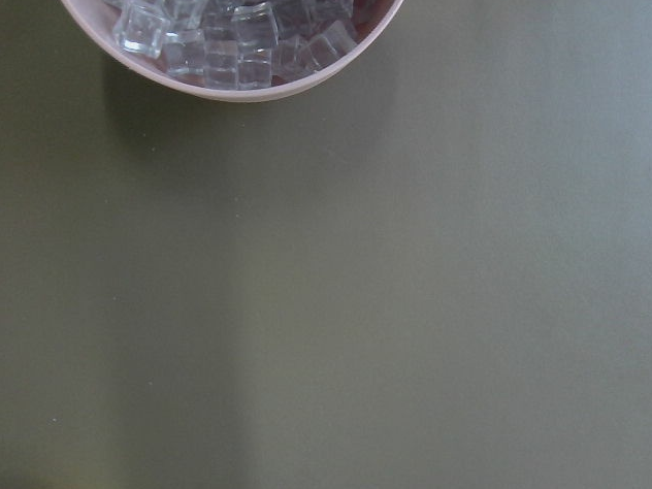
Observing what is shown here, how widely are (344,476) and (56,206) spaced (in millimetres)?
281

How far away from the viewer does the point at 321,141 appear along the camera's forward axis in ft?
1.118

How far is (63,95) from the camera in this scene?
332 mm

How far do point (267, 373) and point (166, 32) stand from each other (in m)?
0.233

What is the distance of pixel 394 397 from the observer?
1.142ft

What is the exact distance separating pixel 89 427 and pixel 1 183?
182 mm

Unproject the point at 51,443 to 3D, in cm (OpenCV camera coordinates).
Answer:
(-19.5, 14.1, 33.9)

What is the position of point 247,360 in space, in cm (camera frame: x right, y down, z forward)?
(-5.7, 8.3, 34.3)

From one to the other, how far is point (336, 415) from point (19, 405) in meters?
0.225

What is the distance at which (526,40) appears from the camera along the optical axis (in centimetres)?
34.5

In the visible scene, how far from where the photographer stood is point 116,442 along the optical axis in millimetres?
341

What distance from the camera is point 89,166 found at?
33.4 centimetres

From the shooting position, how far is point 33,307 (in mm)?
335

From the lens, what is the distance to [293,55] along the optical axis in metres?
0.283

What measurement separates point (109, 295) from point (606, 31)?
1.333 ft

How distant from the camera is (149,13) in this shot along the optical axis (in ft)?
0.893

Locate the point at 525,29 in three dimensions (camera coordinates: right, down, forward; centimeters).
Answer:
(14.5, -15.6, 34.4)

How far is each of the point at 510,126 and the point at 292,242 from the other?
17.9 cm
